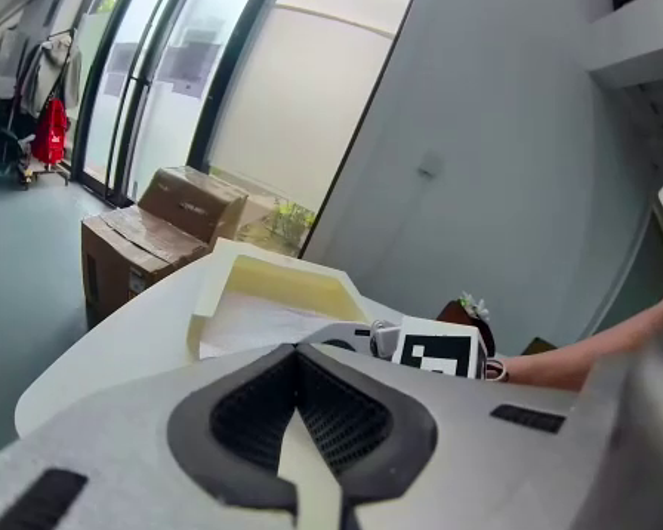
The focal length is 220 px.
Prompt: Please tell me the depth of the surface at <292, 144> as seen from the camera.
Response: 46.7 inches.

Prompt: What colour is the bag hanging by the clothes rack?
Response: It is bright red.

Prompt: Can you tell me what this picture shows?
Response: A gripper's dark fingers point toward a white table with an open pale yellow tray and a black-and-white marker, with someone's arm at the right and cardboard boxes near glass doors behind.

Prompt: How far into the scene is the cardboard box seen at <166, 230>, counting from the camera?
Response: 33.6 inches.

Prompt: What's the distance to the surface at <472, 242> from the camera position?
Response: 42.7 inches.

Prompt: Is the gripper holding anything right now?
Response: No, its dark fingertips look closed together with nothing clearly held between them.

